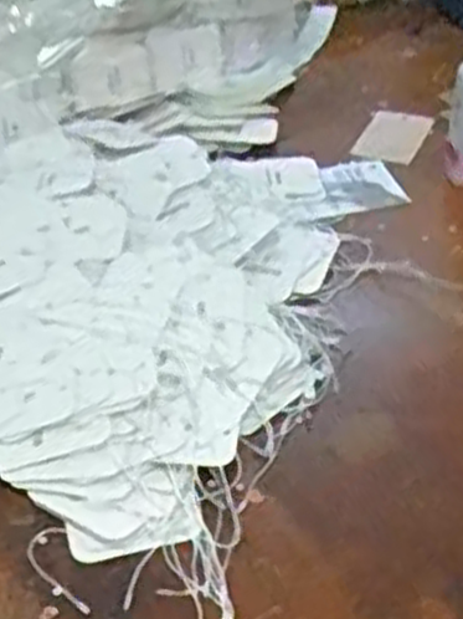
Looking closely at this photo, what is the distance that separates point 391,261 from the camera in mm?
690

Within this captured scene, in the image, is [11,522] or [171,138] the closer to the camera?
[11,522]

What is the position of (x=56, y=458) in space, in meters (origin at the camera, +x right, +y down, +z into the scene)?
(-0.096, 0.081, 0.529)

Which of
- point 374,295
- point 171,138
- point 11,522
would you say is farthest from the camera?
point 171,138

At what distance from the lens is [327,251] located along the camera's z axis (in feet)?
2.266

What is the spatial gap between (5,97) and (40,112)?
4.3 cm

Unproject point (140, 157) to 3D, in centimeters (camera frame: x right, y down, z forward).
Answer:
(-6.6, -10.8, 73.1)

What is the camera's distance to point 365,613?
0.461 meters

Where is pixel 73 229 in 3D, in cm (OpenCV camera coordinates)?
(-10.3, -5.1, 64.8)

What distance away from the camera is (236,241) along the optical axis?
66.4 centimetres

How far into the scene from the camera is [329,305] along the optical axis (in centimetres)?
65.3

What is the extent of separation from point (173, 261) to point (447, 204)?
0.239 meters

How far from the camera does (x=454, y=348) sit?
621mm

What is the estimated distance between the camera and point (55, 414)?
0.545 meters

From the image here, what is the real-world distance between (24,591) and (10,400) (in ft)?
0.397

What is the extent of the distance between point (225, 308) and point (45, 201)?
160mm

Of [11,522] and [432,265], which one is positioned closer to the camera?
[11,522]

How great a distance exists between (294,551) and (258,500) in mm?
39

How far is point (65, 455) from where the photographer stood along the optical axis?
20.84 inches

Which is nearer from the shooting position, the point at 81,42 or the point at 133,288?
the point at 133,288

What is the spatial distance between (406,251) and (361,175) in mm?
102

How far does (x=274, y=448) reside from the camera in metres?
0.554

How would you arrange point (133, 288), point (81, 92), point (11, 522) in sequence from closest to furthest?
point (11, 522) < point (133, 288) < point (81, 92)
